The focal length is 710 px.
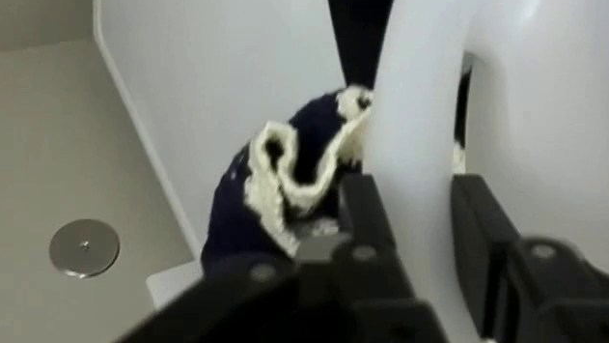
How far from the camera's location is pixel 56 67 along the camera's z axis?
1.270 m

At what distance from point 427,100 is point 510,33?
3.2cm

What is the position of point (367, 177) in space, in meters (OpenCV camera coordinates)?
(0.014, 0.001, 0.164)

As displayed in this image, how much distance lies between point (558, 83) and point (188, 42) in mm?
719

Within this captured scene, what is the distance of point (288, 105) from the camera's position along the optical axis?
0.658 metres

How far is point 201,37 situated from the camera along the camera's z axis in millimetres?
818

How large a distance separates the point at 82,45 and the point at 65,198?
0.342 metres

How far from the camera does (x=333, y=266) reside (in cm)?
12.6

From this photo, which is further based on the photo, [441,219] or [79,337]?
[79,337]

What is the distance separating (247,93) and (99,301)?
0.462 m

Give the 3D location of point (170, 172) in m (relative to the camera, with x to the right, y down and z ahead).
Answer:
(-0.210, 0.001, 1.098)

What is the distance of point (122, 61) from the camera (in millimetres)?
1182

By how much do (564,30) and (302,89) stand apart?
0.452 m

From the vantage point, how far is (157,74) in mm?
1013

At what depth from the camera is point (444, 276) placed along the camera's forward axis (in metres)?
0.163

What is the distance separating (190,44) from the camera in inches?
33.50

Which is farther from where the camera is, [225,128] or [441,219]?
[225,128]

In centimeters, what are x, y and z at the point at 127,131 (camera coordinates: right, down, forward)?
(-30.8, -6.9, 121.9)

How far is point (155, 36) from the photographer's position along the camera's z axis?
972 mm

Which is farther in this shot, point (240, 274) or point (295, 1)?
point (295, 1)

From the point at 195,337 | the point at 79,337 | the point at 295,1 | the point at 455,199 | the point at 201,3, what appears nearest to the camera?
the point at 195,337

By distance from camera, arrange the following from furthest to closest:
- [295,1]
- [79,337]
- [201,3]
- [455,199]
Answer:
1. [79,337]
2. [201,3]
3. [295,1]
4. [455,199]

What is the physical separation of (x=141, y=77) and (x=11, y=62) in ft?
1.033
